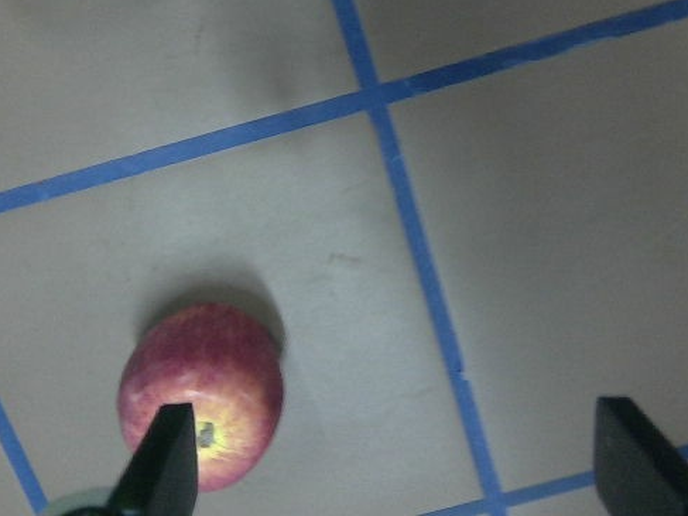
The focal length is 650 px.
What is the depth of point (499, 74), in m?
0.31
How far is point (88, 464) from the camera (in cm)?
35.3
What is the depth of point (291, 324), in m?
0.34
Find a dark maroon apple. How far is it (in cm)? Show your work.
Pixel: (209, 356)
Edge pixels: (136, 350), (273, 432)
Span in pixels = √((273 - 136)² + (432 - 350)²) = 160 px
True span ≈ 7.0 cm
Depth = focal length · true span / span in pixels = 650 · 7.0 / 160 = 28.4 cm
